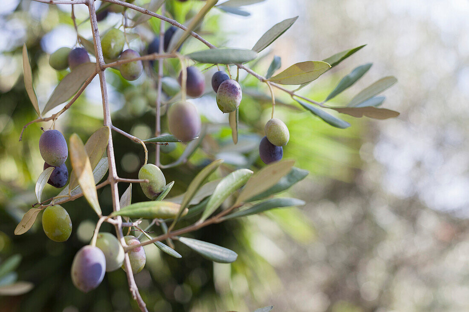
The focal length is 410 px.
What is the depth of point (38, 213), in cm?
22.8
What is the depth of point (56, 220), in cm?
22.0
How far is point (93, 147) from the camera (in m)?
0.222
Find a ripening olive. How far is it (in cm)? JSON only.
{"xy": [88, 268], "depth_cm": 18.1}
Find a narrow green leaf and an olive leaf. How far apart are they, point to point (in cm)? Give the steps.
Narrow green leaf: pixel (84, 172), depth ~ 18.7 cm
Olive leaf: pixel (266, 206), depth ~ 22.3 cm
Gap in the image plane ~ 8.9 cm
Depth gap = 22.3 - 18.7 = 3.6 cm
Total distance = sqrt(gap in the image plane**2 + depth gap**2) = sqrt(8.9**2 + 3.6**2) = 9.6 cm
